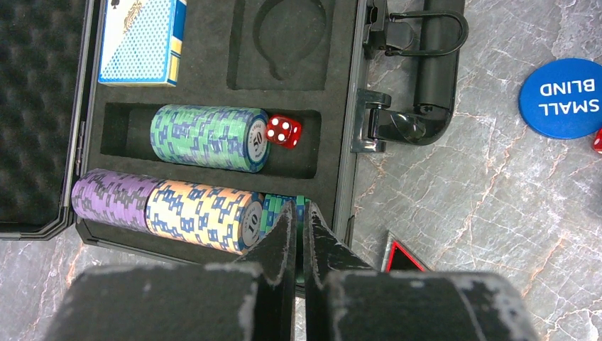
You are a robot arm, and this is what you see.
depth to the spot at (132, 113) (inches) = 9.9
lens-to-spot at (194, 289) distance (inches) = 1.3
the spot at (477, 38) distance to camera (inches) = 7.9
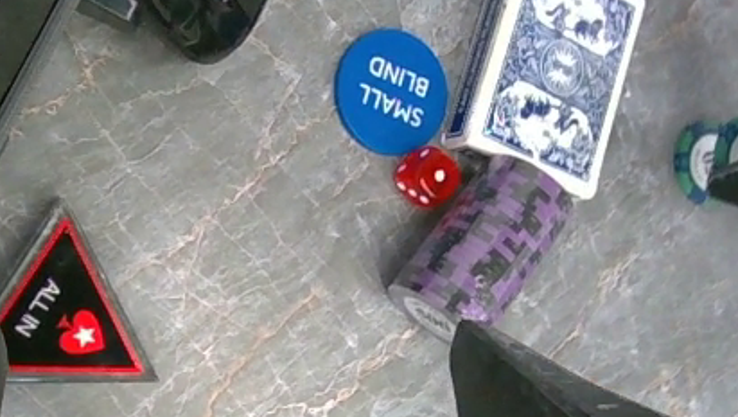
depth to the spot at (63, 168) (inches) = 9.8
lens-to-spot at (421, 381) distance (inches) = 12.5
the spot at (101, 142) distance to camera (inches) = 10.1
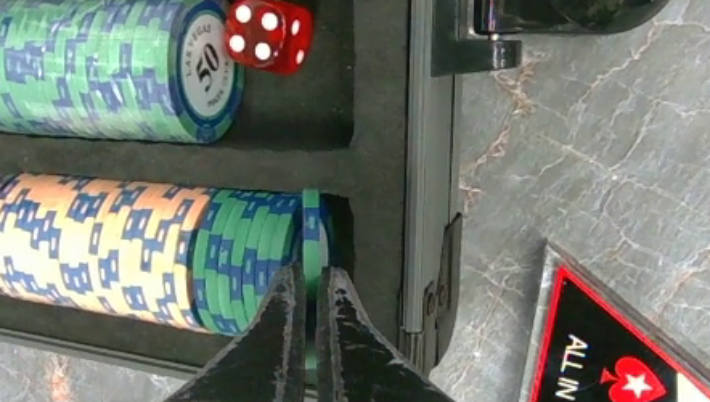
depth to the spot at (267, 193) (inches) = 7.0
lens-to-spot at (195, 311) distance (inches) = 6.8
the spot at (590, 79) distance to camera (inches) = 7.7
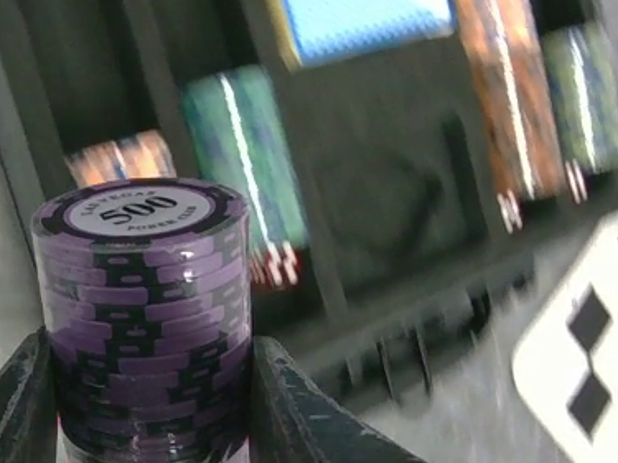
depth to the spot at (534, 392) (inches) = 18.5
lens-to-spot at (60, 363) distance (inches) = 4.8
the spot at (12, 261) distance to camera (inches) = 11.3
